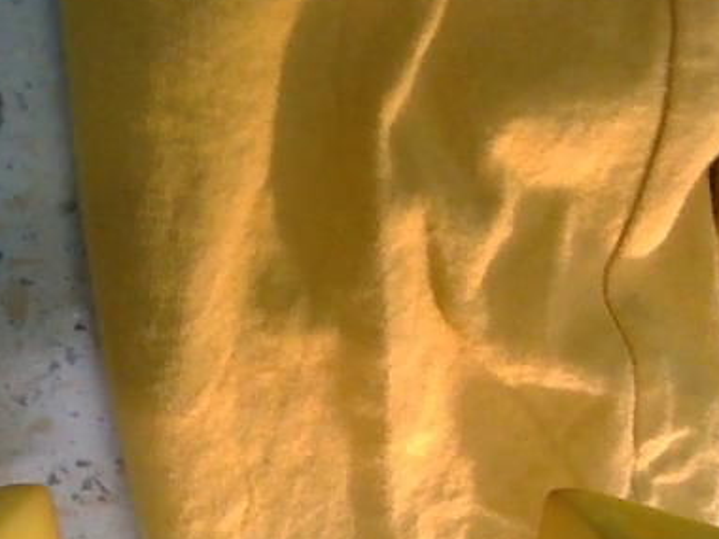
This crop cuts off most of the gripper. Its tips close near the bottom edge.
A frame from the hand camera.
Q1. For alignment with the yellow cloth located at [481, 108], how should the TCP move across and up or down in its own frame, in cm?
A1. 2.7 to the right and 4.3 up

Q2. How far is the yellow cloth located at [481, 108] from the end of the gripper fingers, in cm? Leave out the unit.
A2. 6.4

